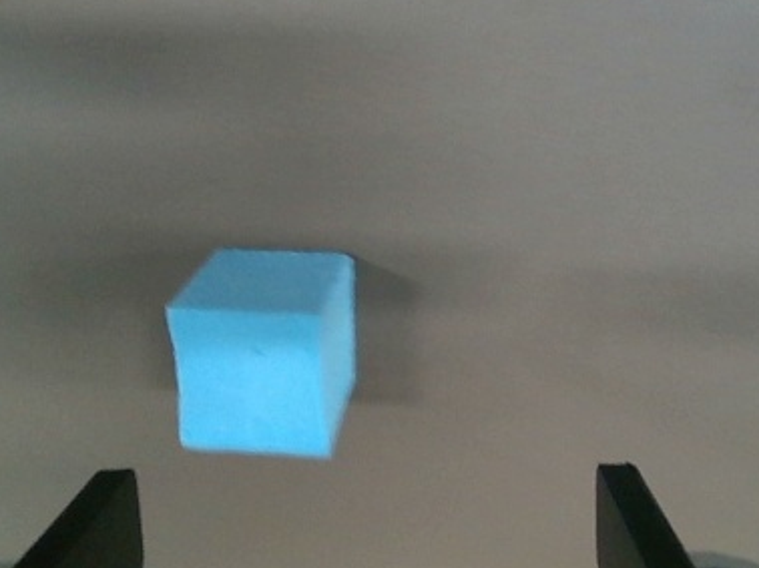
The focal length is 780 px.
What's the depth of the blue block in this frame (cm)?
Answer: 26.5
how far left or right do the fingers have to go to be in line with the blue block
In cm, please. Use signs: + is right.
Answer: -4.2
